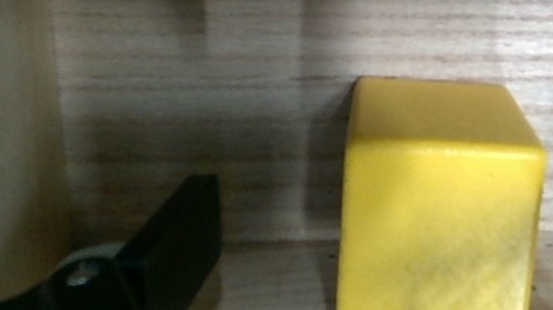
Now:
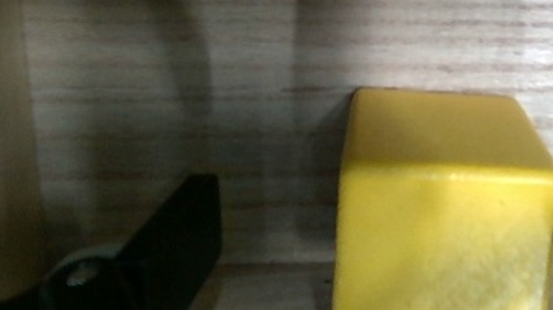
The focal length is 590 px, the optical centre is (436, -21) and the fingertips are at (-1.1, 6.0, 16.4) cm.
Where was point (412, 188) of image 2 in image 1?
[410, 162]
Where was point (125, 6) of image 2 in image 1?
[146, 1]
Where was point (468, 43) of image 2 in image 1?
[462, 35]
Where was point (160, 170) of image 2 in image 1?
[177, 154]
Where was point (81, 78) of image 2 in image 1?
[104, 68]
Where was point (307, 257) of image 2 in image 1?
[313, 235]
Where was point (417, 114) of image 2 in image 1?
[414, 99]
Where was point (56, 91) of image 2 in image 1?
[82, 80]
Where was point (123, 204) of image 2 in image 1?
[143, 185]
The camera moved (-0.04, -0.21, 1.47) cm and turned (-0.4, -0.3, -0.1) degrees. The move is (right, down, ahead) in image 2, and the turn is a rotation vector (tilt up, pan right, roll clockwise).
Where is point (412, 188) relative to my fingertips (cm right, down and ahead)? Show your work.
In image 1: (410, 162)
Lens distortion: small
Corrected for the turn = (410, 162) rotated by (0.4, 0.3, 0.1) degrees = (413, 157)
Disparity in y = 157 − 188 = -31 px
Pixels from centre = 157 − (-21) = 178 px
Depth = (focal length × move down − pixels from centre × move ahead) ÷ disparity = (590 × (-0.21) − 178 × 1.47) ÷ (-31) = (-123.9 − 261.66) ÷ (-31) = -385.56 ÷ (-31) = 12.4 cm
Right of the camera = (x − centre x) × depth ÷ focal length = (412 − 436) × 12.4 ÷ 590 = -0.5 cm
Down from the camera = (y − centre y) × depth ÷ focal length = (188 − (-21)) × 12.4 ÷ 590 = 4.4 cm
From the fingertips = (right, down, depth) − fingertips = (-0.5, 4.4, 12.4) − (-1.1, 6.0, 16.4) = (0.6, -1.6, -4.0) cm
Would closing now pinch that exact spot? no
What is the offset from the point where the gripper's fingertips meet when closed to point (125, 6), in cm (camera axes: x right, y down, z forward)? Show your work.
In image 1: (146, 1)
Lens distortion: small
Corrected for the turn = (146, 1) rotated by (0.4, 0.3, 0.1) degrees = (150, -4)
Disparity in x = 150 − 125 = 25 px
Pixels from centre = 150 − 436 = -286 px
Depth = (focal length × move right − pixels from centre × move ahead) ÷ disparity = (590 × (-0.04) − (-286) × 1.47) ÷ 25 = (-23.6 − (-420.42)) ÷ 25 = 396.82 ÷ 25 = 15.9 cm
Right of the camera = (x − centre x) × depth ÷ focal length = (125 − 436) × 15.9 ÷ 590 = -8.4 cm
Down from the camera = (y − centre y) × depth ÷ focal length = (6 − (-21)) × 15.9 ÷ 590 = 0.7 cm
From the fingertips = (right, down, depth) − fingertips = (-8.4, 0.7, 15.9) − (-1.1, 6.0, 16.4) = (-7.3, -5.3, -0.5) cm
Would closing now pinch that exact spot? no
